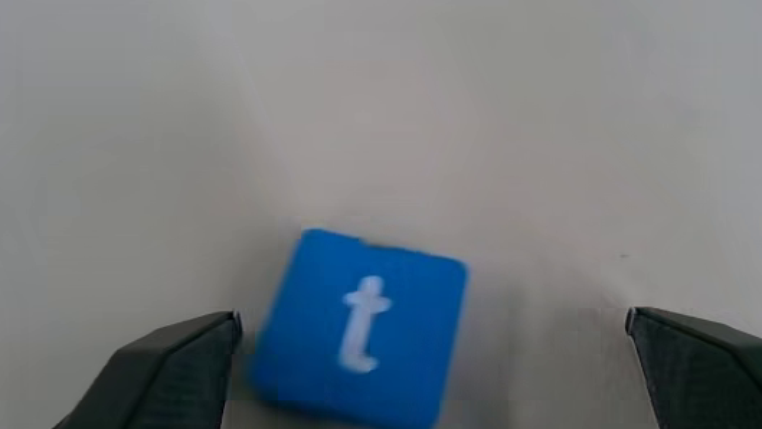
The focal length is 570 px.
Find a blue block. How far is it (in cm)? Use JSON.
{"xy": [356, 339], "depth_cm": 9.2}
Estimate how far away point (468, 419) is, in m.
0.099
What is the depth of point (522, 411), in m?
0.100
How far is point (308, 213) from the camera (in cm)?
11.6
